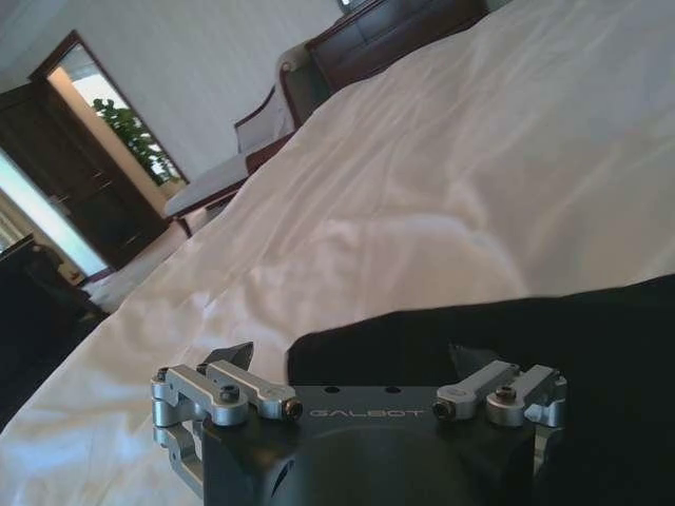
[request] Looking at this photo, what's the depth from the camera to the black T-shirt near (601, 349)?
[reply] 0.21 metres
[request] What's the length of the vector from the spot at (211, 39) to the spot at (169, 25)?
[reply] 0.39 metres
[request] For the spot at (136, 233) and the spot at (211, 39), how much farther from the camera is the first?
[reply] 1.17 metres
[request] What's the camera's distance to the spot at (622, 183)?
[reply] 0.31 metres
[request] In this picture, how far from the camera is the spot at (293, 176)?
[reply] 0.84 metres
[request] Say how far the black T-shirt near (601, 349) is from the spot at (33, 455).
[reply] 0.52 metres
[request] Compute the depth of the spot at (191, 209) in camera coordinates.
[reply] 3.63 metres
